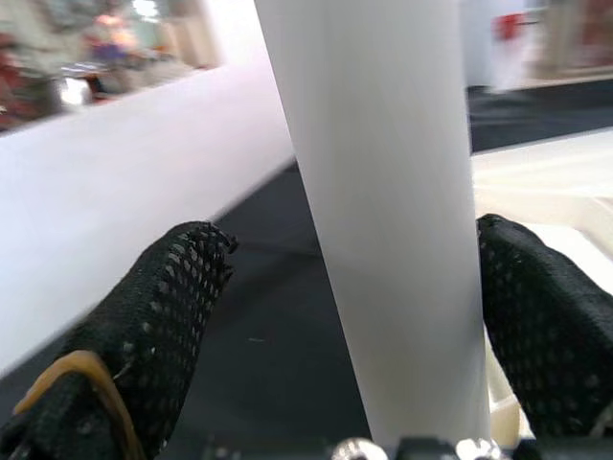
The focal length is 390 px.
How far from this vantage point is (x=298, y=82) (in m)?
0.07

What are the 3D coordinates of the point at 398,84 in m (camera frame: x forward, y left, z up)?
(0.063, -0.015, 0.023)

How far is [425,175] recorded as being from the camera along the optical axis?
70 millimetres

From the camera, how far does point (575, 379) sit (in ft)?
0.20

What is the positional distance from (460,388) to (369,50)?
0.238 ft

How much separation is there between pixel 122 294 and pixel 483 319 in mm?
74

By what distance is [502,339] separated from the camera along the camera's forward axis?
80 mm

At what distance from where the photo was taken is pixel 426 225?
2.83 inches

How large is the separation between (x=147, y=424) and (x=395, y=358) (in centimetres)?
5.0

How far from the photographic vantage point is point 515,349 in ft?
0.25

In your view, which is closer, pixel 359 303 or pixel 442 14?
pixel 442 14

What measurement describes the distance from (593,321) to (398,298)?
0.03 m

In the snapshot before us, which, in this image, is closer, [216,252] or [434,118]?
[434,118]

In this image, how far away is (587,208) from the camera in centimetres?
28.9

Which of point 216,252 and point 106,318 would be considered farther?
point 216,252

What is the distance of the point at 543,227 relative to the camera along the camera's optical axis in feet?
0.97

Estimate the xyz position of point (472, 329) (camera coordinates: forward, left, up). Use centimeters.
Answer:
(8.1, -3.5, -2.2)

